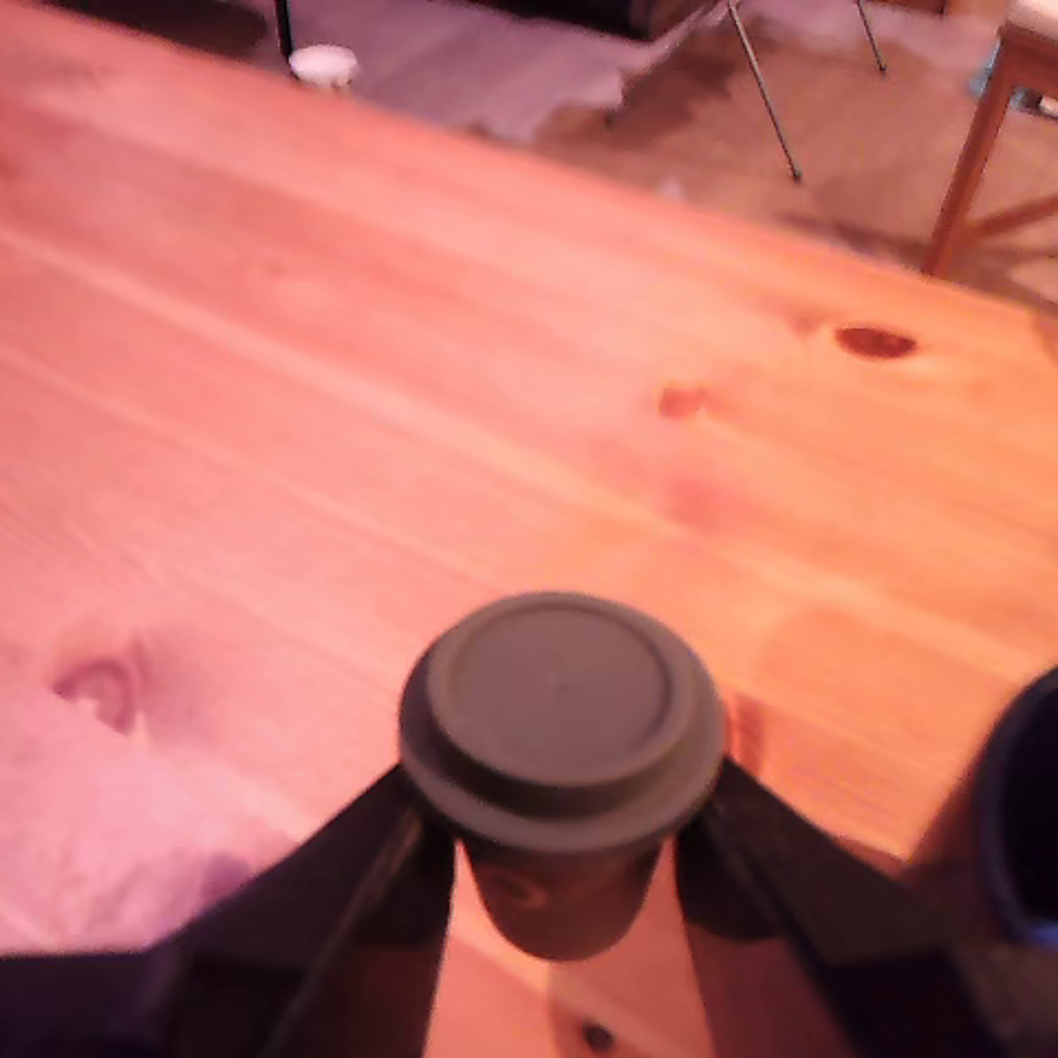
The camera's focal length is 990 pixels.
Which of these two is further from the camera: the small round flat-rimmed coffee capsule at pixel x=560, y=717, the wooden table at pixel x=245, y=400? the wooden table
